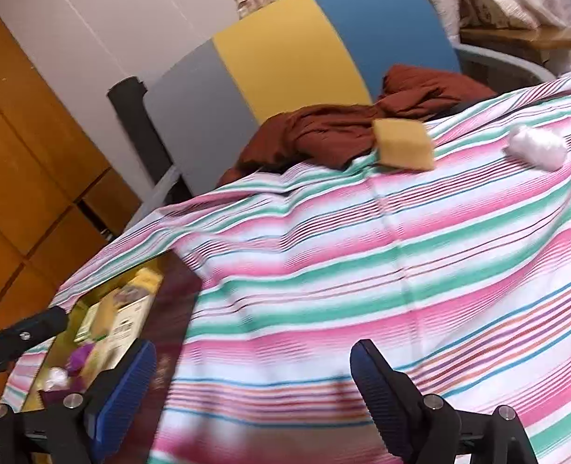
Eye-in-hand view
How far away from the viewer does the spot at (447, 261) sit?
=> 7.5 inches
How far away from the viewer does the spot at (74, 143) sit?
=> 44.1 inches
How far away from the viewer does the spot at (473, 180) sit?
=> 9.4 inches
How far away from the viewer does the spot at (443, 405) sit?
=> 2.6 inches
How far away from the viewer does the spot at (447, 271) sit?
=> 7.2 inches
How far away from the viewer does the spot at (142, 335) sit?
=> 8.1 inches
